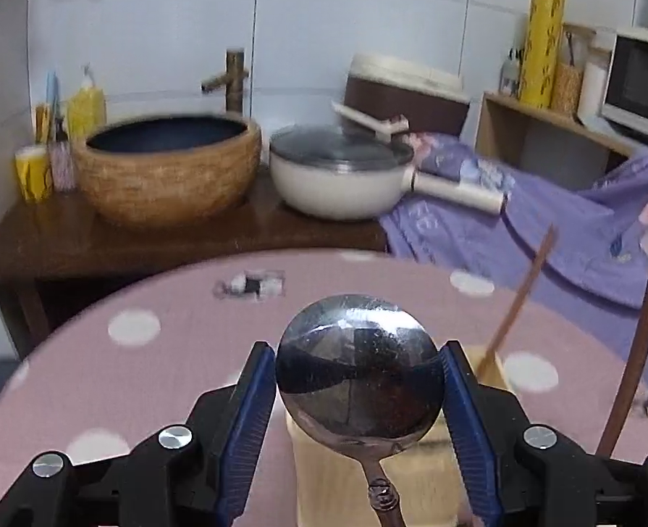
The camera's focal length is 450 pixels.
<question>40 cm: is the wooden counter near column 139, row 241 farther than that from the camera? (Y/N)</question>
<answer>Y</answer>
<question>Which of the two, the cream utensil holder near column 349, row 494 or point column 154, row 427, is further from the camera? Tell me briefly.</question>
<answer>Point column 154, row 427, by depth.</answer>
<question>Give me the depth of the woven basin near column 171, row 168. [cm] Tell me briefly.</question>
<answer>About 68.0 cm.</answer>
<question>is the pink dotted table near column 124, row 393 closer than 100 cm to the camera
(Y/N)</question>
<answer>Y</answer>
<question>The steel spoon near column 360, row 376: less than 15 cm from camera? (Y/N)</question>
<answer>Y</answer>
